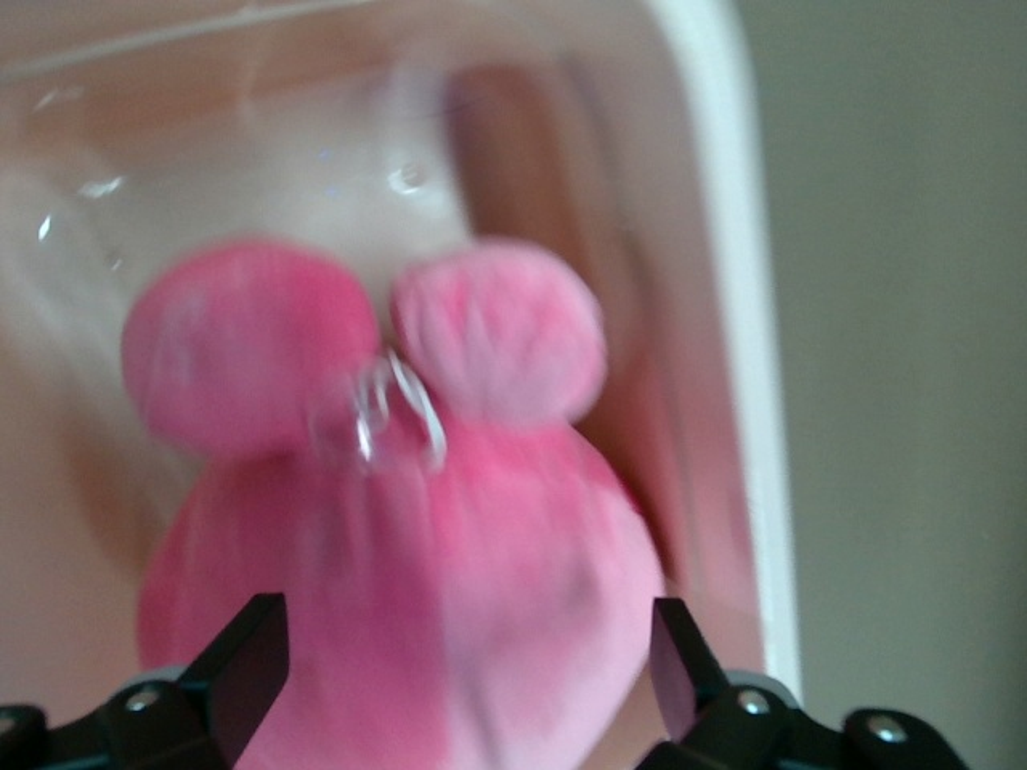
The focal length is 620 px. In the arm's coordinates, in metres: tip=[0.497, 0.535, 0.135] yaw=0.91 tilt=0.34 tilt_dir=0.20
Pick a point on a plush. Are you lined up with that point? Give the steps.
Plush: pixel (403, 531)
Spot straight below the gripper: (462, 569)
Gap right in the image ≈ -0.015 m
Gap up in the image ≈ 0.010 m
Image right, in the arm's axes = (cos(yaw), sin(yaw)) = (cos(0.91), sin(0.91)) = (0.614, 0.790)
Image up, in the arm's axes = (-sin(yaw), cos(yaw)) = (-0.790, 0.614)
Move = gap right · image right + gap up · image up = -0.015 · (0.614, 0.790) + 0.010 · (-0.790, 0.614) = (-0.017, -0.006) m
New position = tip + move = (0.497, 0.535) + (-0.017, -0.006) = (0.480, 0.529) m
Length of the move = √((-0.017)² + (-0.006)²) = 0.018 m
Lined up (within 0.02 m)? 0.018 < 0.02, so yes
